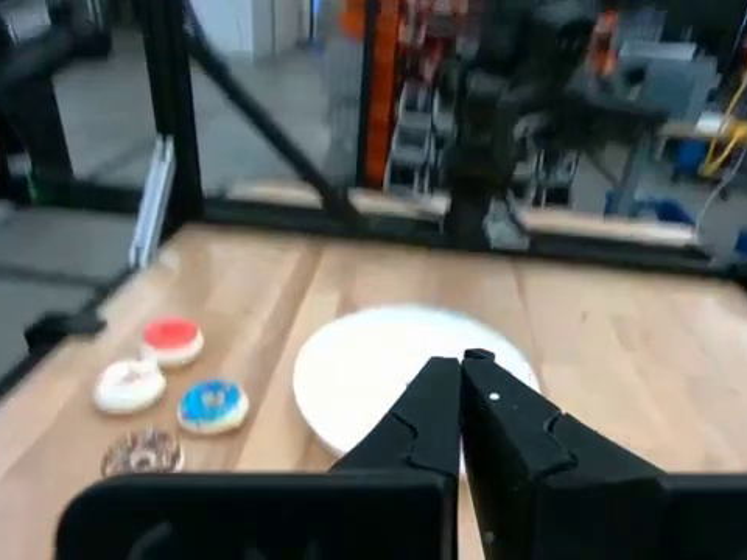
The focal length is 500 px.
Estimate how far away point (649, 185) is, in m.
3.294
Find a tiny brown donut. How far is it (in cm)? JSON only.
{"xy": [148, 451], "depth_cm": 32.0}
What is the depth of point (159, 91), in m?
0.551
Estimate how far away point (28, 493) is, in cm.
30.2
